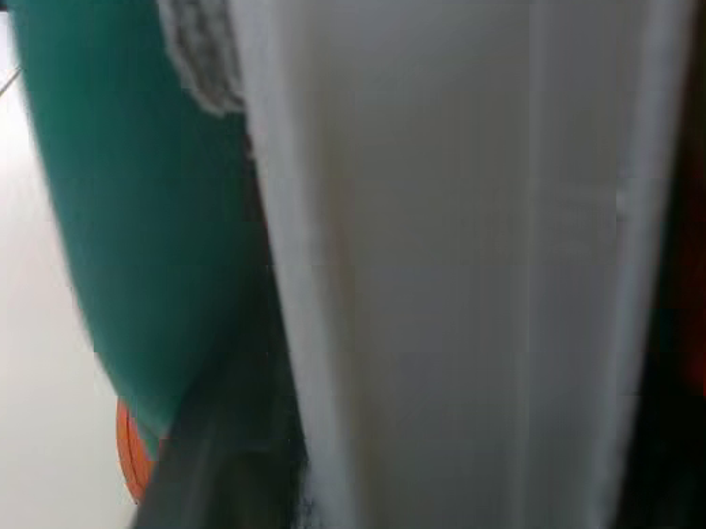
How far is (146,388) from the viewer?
2.73 inches

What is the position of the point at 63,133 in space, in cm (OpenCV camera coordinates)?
(-3.2, -1.5, 5.9)

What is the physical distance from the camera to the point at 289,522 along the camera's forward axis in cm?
6.0

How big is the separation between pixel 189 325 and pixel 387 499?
31 mm

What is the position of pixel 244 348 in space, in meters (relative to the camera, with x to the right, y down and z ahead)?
(-0.013, 0.010, 0.066)

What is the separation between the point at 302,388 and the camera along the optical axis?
56mm

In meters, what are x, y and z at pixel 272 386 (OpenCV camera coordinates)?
(-0.009, 0.014, 0.061)

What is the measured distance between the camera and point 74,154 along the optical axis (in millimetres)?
59

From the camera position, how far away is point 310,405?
0.057 m

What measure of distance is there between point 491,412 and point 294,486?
23mm

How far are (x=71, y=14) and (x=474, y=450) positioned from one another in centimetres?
6.4

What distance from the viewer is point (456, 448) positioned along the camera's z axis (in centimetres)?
5.9

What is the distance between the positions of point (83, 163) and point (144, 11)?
18 mm

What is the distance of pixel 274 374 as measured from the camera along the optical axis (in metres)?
0.062

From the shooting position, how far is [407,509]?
60 millimetres

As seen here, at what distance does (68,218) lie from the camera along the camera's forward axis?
62 mm
